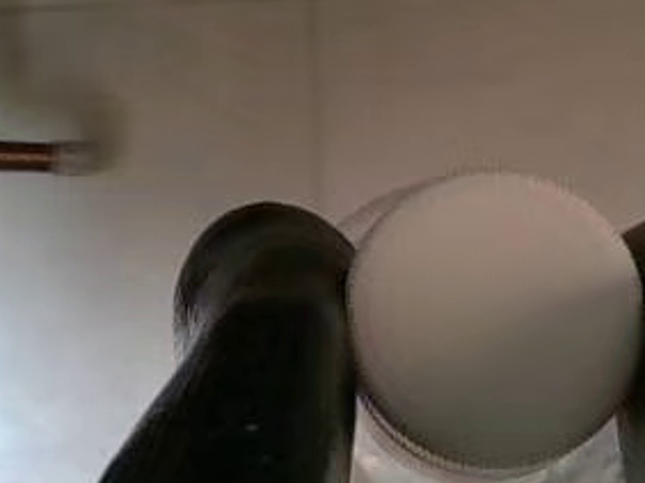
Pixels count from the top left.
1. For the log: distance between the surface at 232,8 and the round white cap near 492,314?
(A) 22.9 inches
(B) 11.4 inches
A
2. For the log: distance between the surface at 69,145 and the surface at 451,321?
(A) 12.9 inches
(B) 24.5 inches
B
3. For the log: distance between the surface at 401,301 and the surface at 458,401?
0.4 inches
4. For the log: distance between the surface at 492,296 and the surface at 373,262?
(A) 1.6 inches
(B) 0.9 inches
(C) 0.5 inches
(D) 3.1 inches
C
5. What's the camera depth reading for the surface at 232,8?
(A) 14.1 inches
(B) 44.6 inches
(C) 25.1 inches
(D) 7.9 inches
C
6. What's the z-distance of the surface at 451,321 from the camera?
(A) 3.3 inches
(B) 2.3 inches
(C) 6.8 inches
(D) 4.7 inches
A
